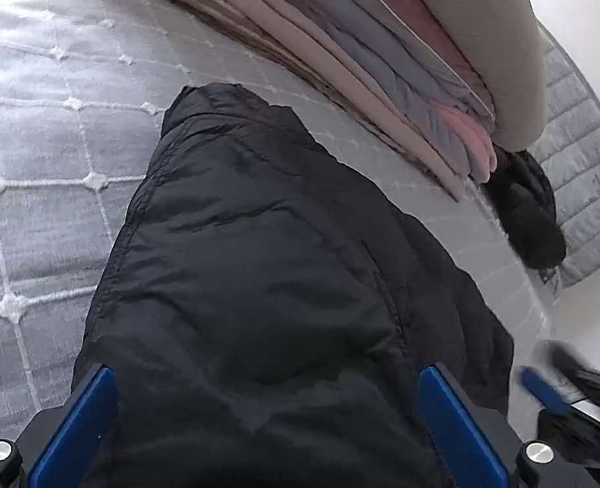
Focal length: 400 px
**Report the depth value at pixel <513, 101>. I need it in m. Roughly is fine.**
Pixel <513, 101> sits about 0.71m away.

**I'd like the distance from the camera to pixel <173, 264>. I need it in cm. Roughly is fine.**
Looks like 16cm.

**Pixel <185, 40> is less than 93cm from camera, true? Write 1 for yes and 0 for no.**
1

